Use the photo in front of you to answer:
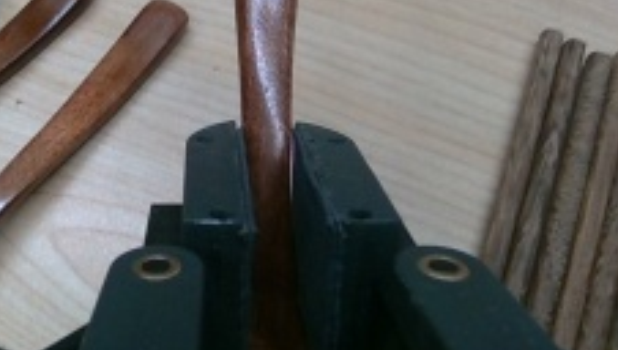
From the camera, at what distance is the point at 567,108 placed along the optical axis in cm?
18.9

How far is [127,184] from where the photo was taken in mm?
167

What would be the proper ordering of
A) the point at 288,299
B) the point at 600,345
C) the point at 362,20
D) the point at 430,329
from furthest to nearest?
1. the point at 362,20
2. the point at 600,345
3. the point at 288,299
4. the point at 430,329

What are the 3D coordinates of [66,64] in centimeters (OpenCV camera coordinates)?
(-7.9, -3.6, 18.3)

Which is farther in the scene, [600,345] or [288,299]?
[600,345]

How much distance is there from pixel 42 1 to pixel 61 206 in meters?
0.074

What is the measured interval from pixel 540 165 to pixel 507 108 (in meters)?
0.024

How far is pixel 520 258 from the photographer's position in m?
0.165

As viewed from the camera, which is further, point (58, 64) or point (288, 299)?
point (58, 64)

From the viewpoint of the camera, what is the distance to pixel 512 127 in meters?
0.192

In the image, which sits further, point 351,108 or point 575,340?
point 351,108

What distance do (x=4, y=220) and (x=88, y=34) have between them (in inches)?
2.77

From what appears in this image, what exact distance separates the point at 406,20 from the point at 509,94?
0.041 meters

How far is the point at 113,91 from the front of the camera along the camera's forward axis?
17.4 cm

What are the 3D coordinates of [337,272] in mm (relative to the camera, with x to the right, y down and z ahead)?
(3, 12, 79)

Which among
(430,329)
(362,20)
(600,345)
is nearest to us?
(430,329)

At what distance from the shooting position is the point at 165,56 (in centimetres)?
18.7

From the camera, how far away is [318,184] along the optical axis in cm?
8.5

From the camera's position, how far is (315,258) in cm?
8.5

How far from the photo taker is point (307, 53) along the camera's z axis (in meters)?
0.196

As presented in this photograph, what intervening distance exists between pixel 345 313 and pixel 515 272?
95 mm

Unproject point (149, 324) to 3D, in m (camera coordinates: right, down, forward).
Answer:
(-0.016, 0.015, 0.060)

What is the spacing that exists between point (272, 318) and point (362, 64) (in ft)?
0.392
